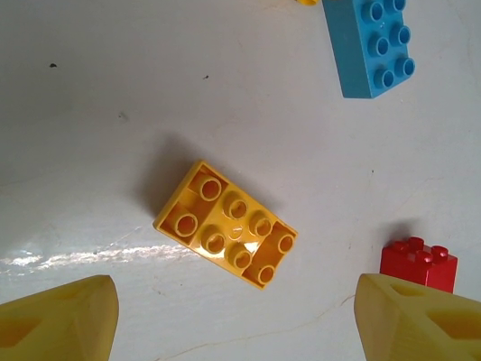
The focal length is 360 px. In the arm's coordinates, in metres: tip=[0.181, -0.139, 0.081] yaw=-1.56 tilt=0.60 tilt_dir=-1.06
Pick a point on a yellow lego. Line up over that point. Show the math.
Yellow lego: pixel (209, 215)
Going straight down, the gripper lands at: (169, 234)
Gap right in the image ≈ 0.018 m
Gap up in the image ≈ 0.005 m
Image right, in the arm's axes = (cos(yaw), sin(yaw)) = (cos(-1.56), sin(-1.56)) = (0.011, -1.000)
Image up, in the arm's axes = (-sin(yaw), cos(yaw)) = (1.000, 0.011)
Move = gap right × image right + gap up × image up = 0.018 × (0.011, -1.000) + 0.005 × (1.000, 0.011) = (0.005, -0.018) m
Target = tip + move = (0.181, -0.139) + (0.005, -0.018) = (0.186, -0.157) m
Distance to move = √(0.005² + (-0.018)²) = 0.019 m
Lined up already (within 0.02 m)? 0.019 < 0.02, so yes
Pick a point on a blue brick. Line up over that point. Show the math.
Blue brick: pixel (368, 32)
Going straight down, the gripper lands at: (169, 234)
Gap right in the image ≈ 0.101 m
Gap up in the image ≈ 0.080 m
Image right, in the arm's axes = (cos(yaw), sin(yaw)) = (cos(-1.56), sin(-1.56)) = (0.011, -1.000)
Image up, in the arm's axes = (-sin(yaw), cos(yaw)) = (1.000, 0.011)
Move = gap right × image right + gap up × image up = 0.101 × (0.011, -1.000) + 0.080 × (1.000, 0.011) = (0.081, -0.100) m
Target = tip + move = (0.181, -0.139) + (0.081, -0.100) = (0.262, -0.239) m
Distance to move = √(0.081² + (-0.100)²) = 0.129 m
Lined up already (within 0.02 m)? 0.129 ≥ 0.02, so no
